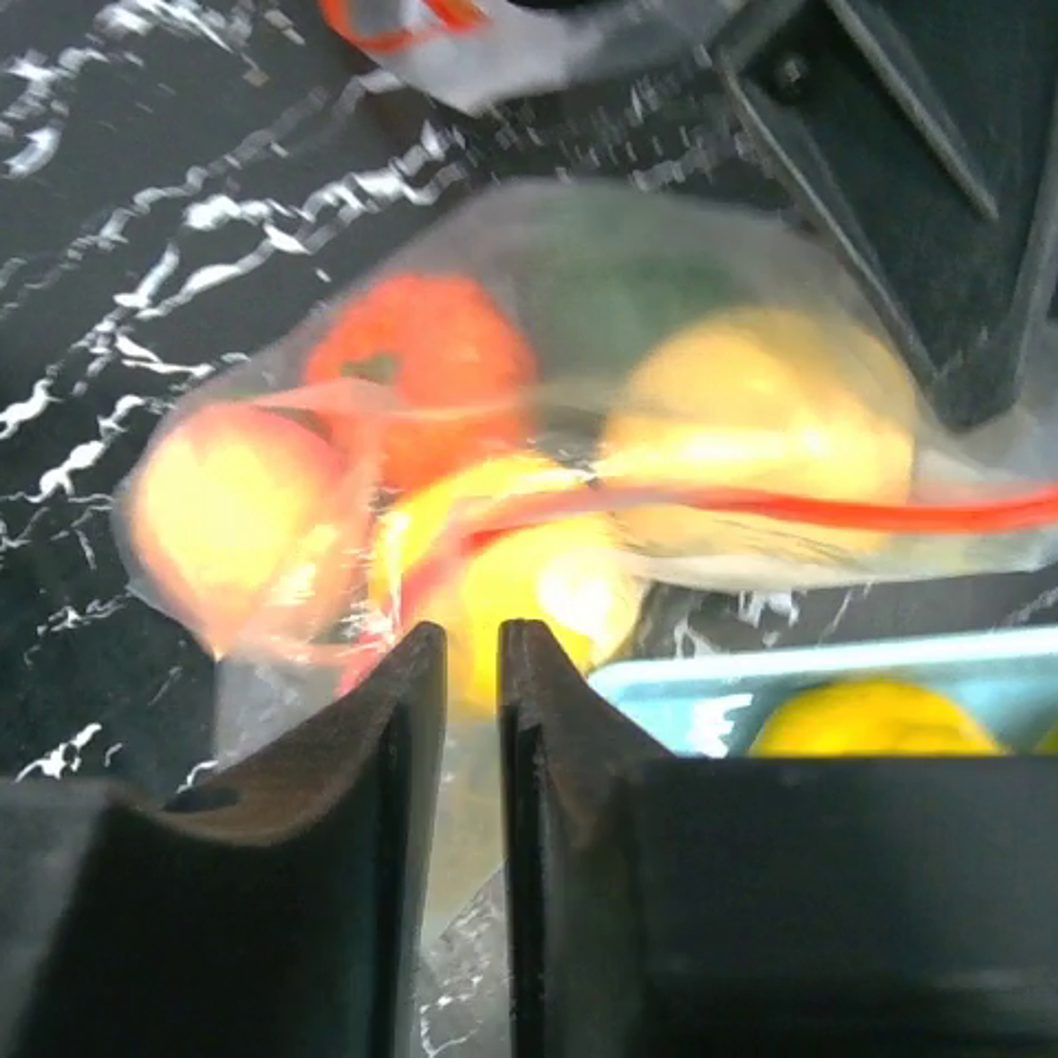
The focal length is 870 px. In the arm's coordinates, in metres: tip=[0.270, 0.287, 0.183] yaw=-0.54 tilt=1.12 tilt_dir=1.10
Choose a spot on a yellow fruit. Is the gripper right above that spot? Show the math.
Yellow fruit: at (862, 717)
Going straight down, the gripper lands at: (544, 692)
Offset right in the image ≈ 0.093 m
Offset up in the image ≈ -0.012 m
Image right, in the arm's axes = (cos(yaw), sin(yaw)) = (cos(-0.54), sin(-0.54)) = (0.858, -0.514)
Image up, in the arm's axes = (-sin(yaw), cos(yaw)) = (0.514, 0.858)
Move = offset right * image right + offset up * image up = 0.093 * (0.858, -0.514) + (-0.012) * (0.514, 0.858) = (0.074, -0.058) m
New position = tip + move = (0.270, 0.287) + (0.074, -0.058) = (0.344, 0.229) m
Length of the move = sqrt(0.074^2 + (-0.058)^2) = 0.094 m
Lined up (within 0.02 m)? 0.094 >= 0.02, so no
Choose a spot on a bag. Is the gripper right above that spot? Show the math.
Bag: at (609, 34)
Going straight down, the gripper lands at: (544, 692)
Offset right in the image ≈ 0.030 m
Offset up in the image ≈ 0.261 m
Image right, in the arm's axes = (cos(yaw), sin(yaw)) = (cos(-0.54), sin(-0.54)) = (0.858, -0.514)
Image up, in the arm's axes = (-sin(yaw), cos(yaw)) = (0.514, 0.858)
Move = offset right * image right + offset up * image up = 0.030 * (0.858, -0.514) + 0.261 * (0.514, 0.858) = (0.160, 0.209) m
New position = tip + move = (0.270, 0.287) + (0.160, 0.209) = (0.430, 0.496) m
Length of the move = sqrt(0.160^2 + 0.209^2) = 0.263 m
Lined up (within 0.02 m)? 0.263 >= 0.02, so no
